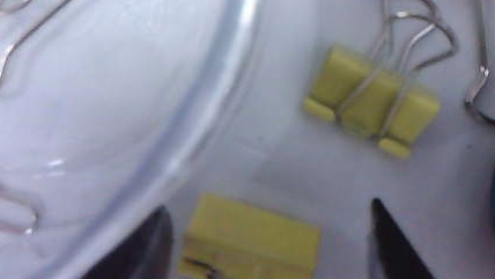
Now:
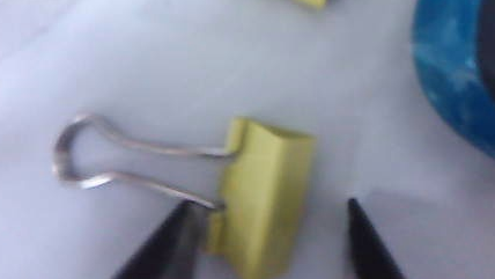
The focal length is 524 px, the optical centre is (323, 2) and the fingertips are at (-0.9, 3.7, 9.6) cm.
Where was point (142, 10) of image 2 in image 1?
[237, 144]
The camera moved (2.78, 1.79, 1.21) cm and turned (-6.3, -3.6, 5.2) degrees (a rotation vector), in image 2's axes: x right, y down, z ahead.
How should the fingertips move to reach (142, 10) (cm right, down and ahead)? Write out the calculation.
In image 1: (237, 144)
Lens distortion: small
Without the rotation = (237, 144) rotated by (6.3, 3.6, -5.2) degrees = (282, 88)
Parallax in x = 282 - 142 = 140 px
Pixels from centre = 282 - 323 = -41 px
Depth = (focal length * move right - pixels from centre * move ahead) / parallax = (524 * 2.78 - (-41) * 1.21) / 140 = (1456.72 - (-49.61)) / 140 = 1506.33 / 140 = 10.8 cm
Right of the camera = (x - centre x) * depth / focal length = (142 - 323) * 10.8 / 524 = -3.7 cm
Down from the camera = (y - centre y) * depth / focal length = (10 - 2) * 10.8 / 524 = 0.2 cm
From the fingertips = (right, down, depth) - fingertips = (-3.7, 0.2, 10.8) - (-0.9, 3.7, 9.6) = (-2.8, -3.5, 1.2) cm
Between the fingers? no
